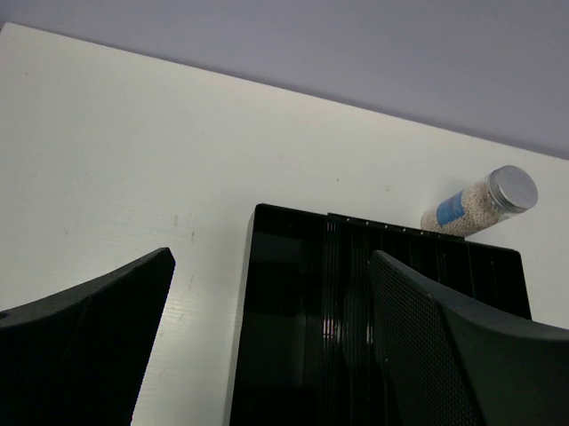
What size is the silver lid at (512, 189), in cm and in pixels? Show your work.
Real span: about 5.5 cm
Edge pixels: (501, 166), (523, 210)
Span in the image = sqrt((523 - 501)^2 + (210 - 166)^2) = 49 px
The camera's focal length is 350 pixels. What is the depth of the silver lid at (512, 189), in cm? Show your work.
Depth = focal length * real span / span in the image = 350 * 5.5 / 49 = 39.3 cm
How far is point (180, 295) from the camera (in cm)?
40.2
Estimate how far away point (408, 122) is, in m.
0.597
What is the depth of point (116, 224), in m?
0.412
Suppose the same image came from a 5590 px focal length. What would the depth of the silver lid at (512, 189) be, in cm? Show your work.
Depth = focal length * real span / span in the image = 5590 * 5.5 / 49 = 627.4 cm
